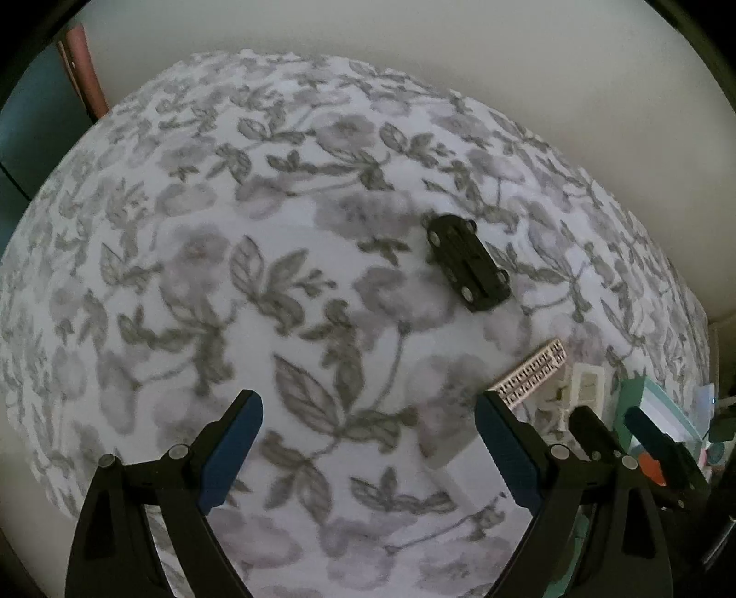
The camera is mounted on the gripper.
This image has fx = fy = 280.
1. In terms of distance from the camera, does the spot at (516, 131) exceed the spot at (166, 188)?
yes
2. In terms of distance from the camera, does the spot at (470, 424) exceed the spot at (205, 202)?
no
3. Tell me the distance between the camera and the spot at (186, 308).
0.168m
4. Please tell me the depth of the spot at (169, 404) as seen from the camera.
0.147m
5. If I'm looking through this camera, how far away is the spot at (419, 302)?
0.187m
